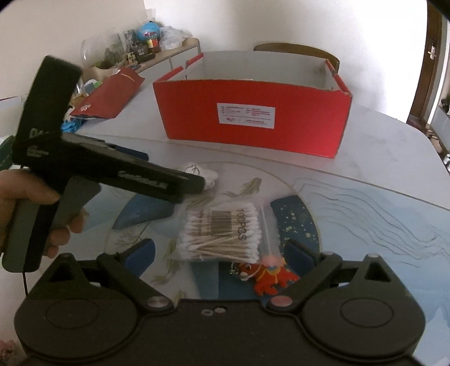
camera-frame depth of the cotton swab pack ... 181 mm
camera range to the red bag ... 476 mm
